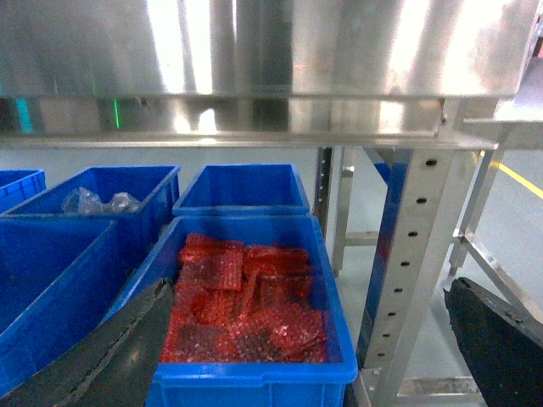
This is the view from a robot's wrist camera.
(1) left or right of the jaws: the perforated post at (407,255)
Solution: right
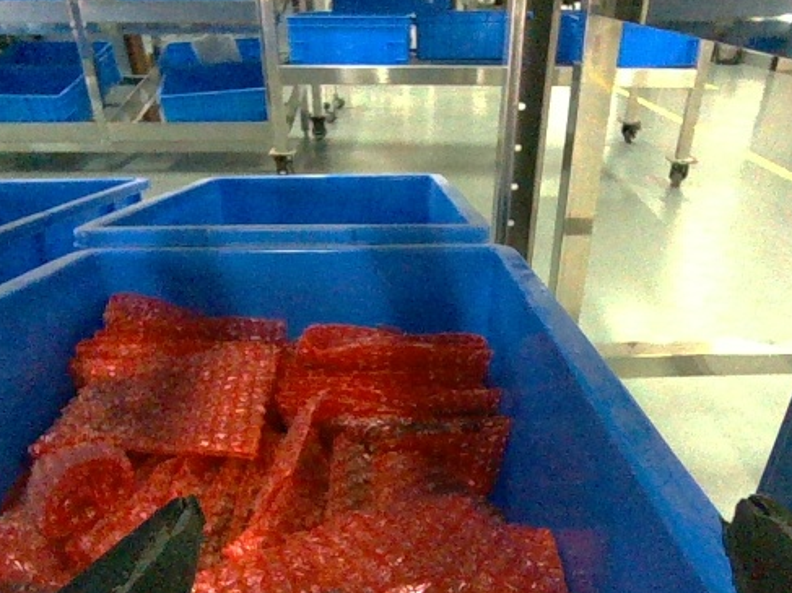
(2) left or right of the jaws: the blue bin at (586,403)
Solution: right
